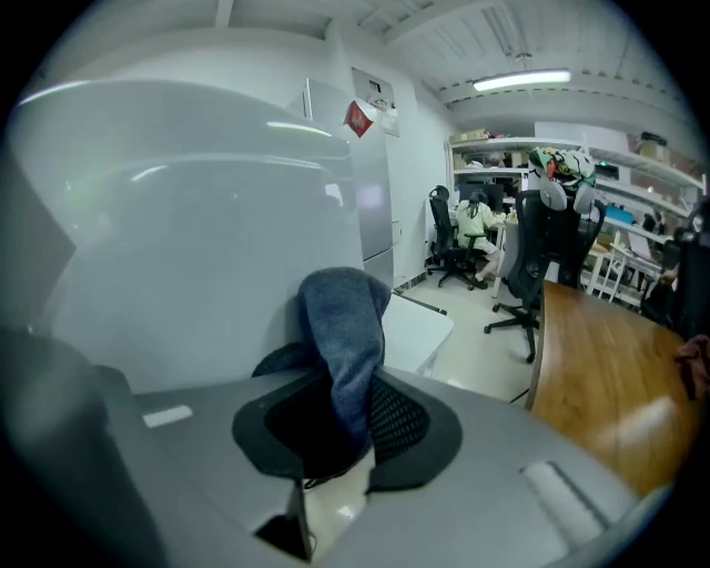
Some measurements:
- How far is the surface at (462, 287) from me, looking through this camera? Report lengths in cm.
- 176cm.
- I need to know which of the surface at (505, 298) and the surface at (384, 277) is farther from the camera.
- The surface at (505, 298).
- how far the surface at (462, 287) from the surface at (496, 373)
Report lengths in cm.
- 114cm.
